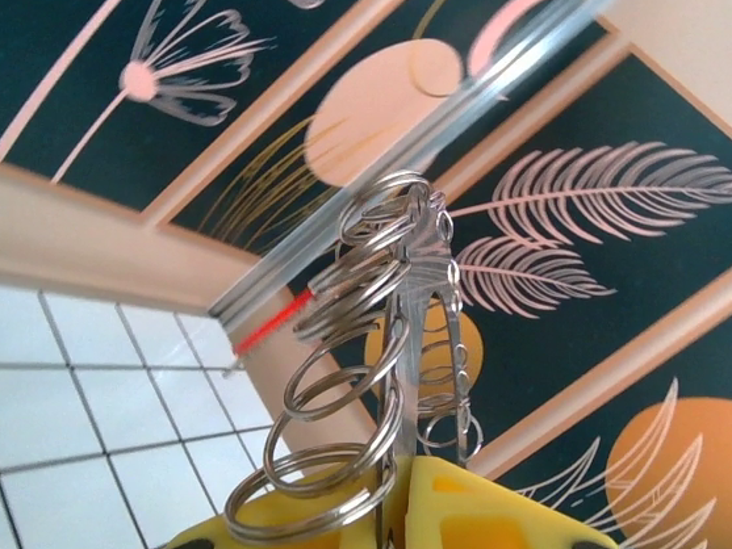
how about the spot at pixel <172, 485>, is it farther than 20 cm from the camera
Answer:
yes
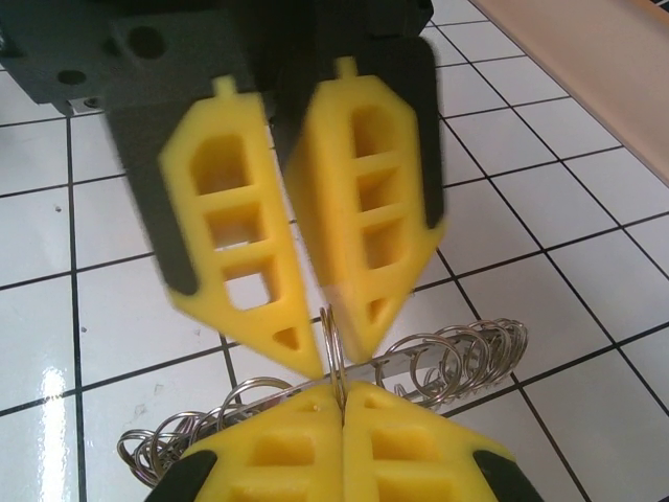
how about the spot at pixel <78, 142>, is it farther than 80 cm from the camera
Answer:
no
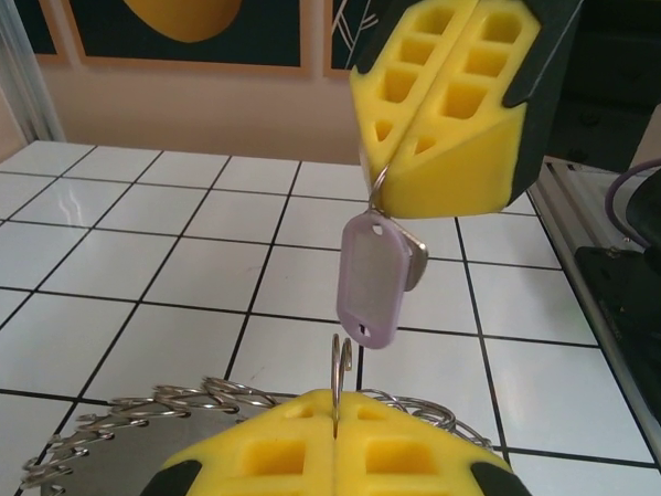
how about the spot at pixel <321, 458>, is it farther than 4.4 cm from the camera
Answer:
yes
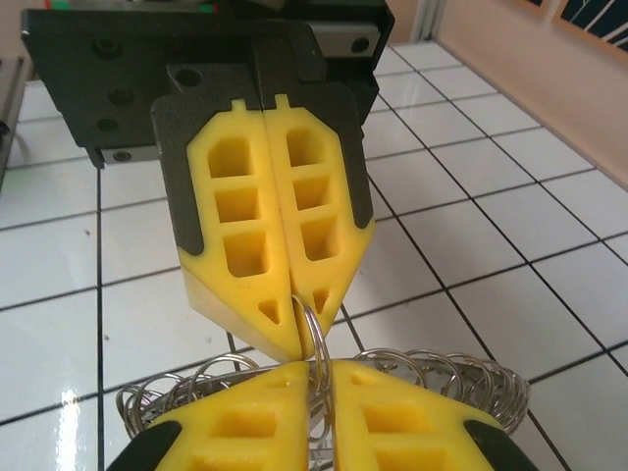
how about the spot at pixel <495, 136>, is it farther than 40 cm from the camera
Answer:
yes
